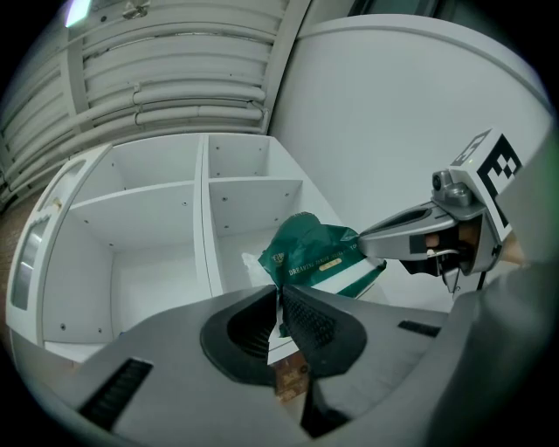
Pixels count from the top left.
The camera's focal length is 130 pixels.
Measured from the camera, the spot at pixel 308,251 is 132 mm away.
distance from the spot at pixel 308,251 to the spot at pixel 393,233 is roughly 87 mm
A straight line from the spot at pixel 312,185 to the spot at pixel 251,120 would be 1000 mm long.
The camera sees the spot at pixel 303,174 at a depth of 402 mm.
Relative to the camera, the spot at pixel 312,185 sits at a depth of 376 mm.
